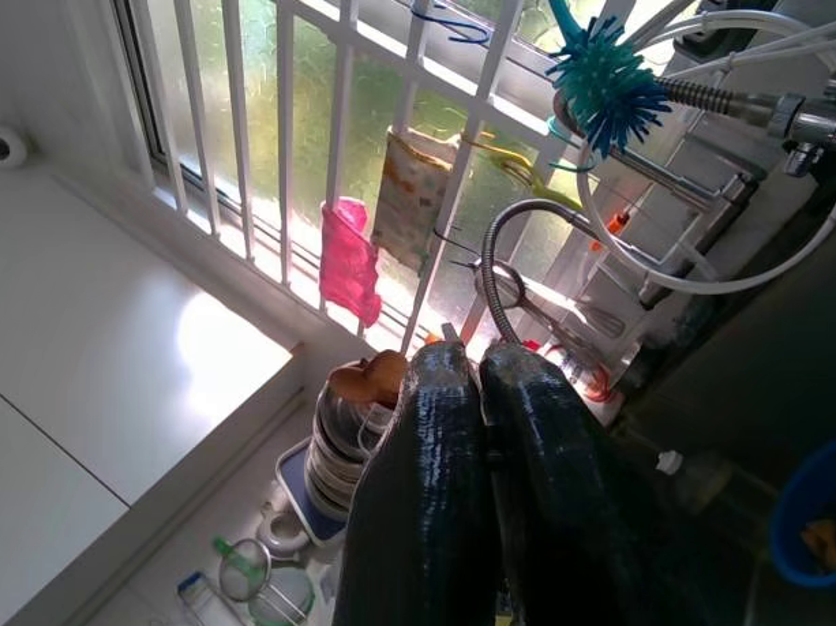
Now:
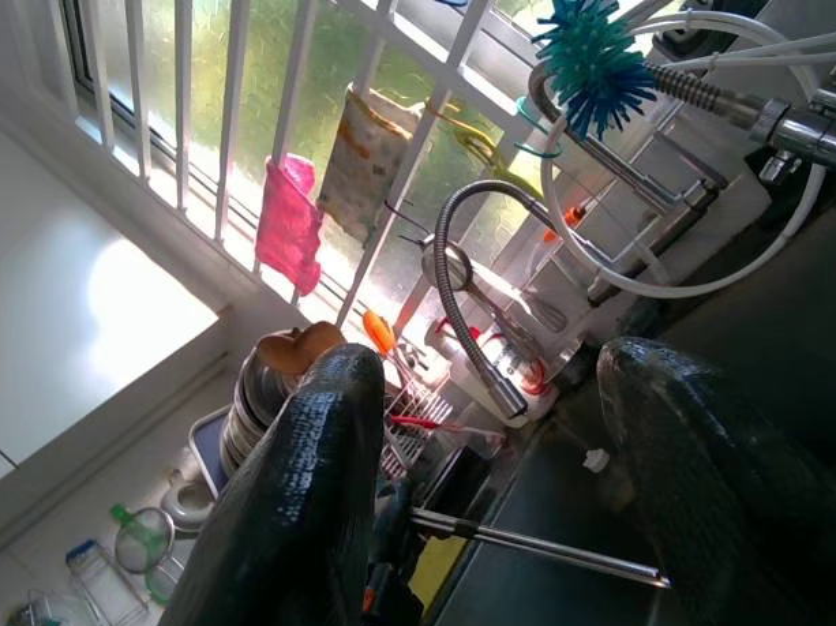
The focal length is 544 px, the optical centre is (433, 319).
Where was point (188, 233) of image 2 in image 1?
[259, 280]
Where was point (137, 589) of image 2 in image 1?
[242, 617]
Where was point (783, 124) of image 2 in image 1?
[799, 118]
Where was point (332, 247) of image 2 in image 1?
[389, 278]
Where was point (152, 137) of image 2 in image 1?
[219, 196]
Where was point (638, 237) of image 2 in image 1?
[682, 237]
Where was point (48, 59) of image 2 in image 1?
[127, 141]
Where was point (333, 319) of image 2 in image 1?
[398, 347]
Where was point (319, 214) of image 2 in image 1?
[374, 249]
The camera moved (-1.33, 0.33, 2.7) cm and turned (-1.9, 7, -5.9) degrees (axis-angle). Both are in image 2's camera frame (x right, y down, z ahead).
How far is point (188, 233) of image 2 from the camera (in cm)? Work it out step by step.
In image 1: (259, 280)
Lens distortion: small
Corrected for the turn = (259, 280) rotated by (1.9, -7, 5.9) degrees = (188, 237)
Parallax in y = 237 - 233 = 4 px, too small to triangulate
Depth ≈ 109.4 cm
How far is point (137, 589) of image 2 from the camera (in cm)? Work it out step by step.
In image 1: (242, 617)
Lens distortion: small
Corrected for the turn = (242, 617) rotated by (1.9, -7, 5.9) degrees = (137, 584)
Parallax in y = 584 - 589 = -5 px, too small to triangulate
Depth ≈ 106.6 cm
